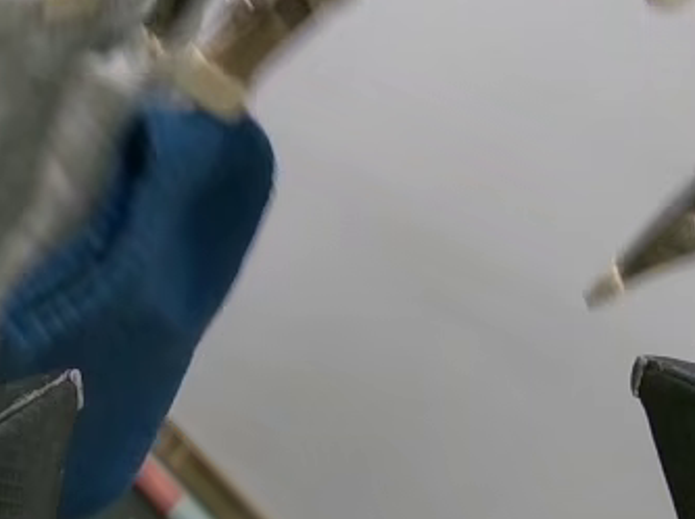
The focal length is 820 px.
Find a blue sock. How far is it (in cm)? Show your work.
Pixel: (120, 305)
Endpoints: (43, 262), (199, 341)
Size in pixels = √((199 − 43)² + (341 − 262)²) = 175 px
True size ≈ 5.0 cm
Distance = focal length × true size ÷ size in pixels = 820 × 5.0 ÷ 175 = 23.4 cm
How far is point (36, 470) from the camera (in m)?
0.09
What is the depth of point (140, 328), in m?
0.22
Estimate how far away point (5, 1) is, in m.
0.23
